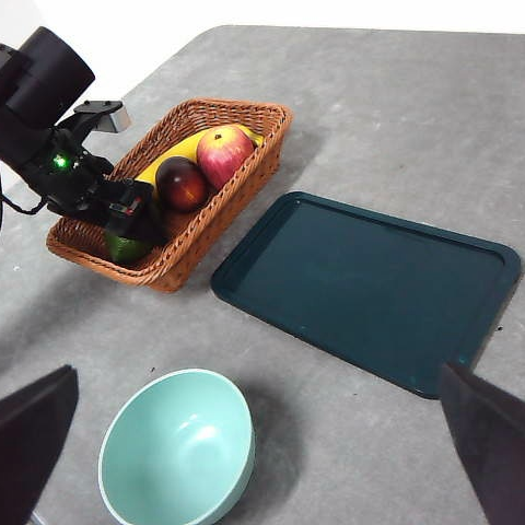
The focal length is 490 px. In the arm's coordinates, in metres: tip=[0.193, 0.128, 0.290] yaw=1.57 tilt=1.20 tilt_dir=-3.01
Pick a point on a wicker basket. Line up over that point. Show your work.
Wicker basket: pixel (226, 197)
Spot straight below the gripper: below the picture
Offset right in the picture ~ -0.097 m
Offset up in the picture ~ 0.352 m
Picture right, in the arm's axes = (cos(yaw), sin(yaw)) = (cos(1.57), sin(1.57)) = (0.001, 1.000)
Picture up, in the arm's axes = (-sin(yaw), cos(yaw)) = (-1.000, 0.001)
Move = offset right * picture right + offset up * picture up = -0.097 * (0.001, 1.000) + 0.352 * (-1.000, 0.001) = (-0.352, -0.097) m
New position = tip + move = (0.193, 0.128) + (-0.352, -0.097) = (-0.159, 0.031) m
Distance to move = sqrt((-0.352)**2 + (-0.097)**2) = 0.365 m
Lined up to begin with (within 0.02 m)? 0.365 >= 0.02, so no
